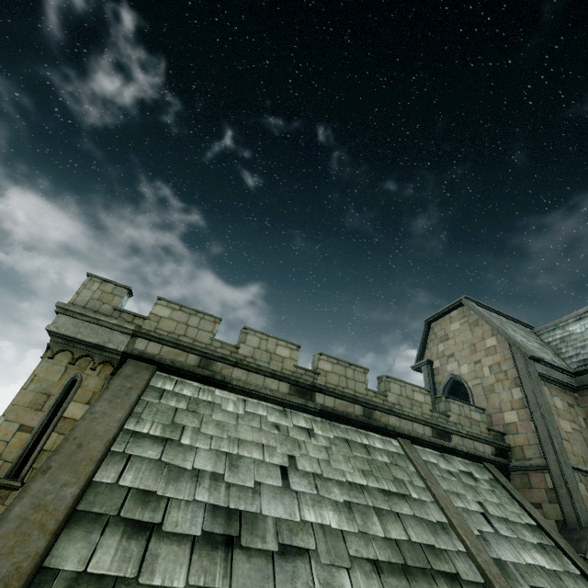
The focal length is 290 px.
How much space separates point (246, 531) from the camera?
5477 mm

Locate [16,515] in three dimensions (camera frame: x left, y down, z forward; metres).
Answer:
(3.98, 3.17, 4.21)

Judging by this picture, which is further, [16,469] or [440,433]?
[440,433]

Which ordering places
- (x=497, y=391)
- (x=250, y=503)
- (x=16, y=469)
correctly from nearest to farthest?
1. (x=250, y=503)
2. (x=16, y=469)
3. (x=497, y=391)

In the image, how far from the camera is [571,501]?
385 inches

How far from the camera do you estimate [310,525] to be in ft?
20.2

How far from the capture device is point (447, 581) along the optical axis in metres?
6.25

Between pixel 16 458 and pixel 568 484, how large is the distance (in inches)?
640

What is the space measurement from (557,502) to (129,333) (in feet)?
50.8

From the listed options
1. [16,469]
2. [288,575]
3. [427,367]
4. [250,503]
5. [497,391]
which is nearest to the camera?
[288,575]

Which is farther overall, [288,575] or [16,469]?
[16,469]

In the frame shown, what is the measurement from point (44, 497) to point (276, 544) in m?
3.94

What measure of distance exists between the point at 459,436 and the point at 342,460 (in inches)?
245

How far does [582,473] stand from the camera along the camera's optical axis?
10742mm

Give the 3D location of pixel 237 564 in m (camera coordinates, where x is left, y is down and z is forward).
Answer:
(0.94, 4.52, 4.91)

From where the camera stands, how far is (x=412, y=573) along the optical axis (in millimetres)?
6074

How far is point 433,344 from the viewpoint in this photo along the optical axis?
60.6 feet

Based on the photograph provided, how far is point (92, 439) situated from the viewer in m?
5.76

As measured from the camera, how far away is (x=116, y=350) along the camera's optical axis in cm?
841

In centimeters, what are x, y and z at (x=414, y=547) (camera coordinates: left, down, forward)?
(-275, 577, 670)

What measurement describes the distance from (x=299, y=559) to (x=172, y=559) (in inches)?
90.1

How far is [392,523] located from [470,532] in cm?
245

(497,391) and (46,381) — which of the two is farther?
(497,391)
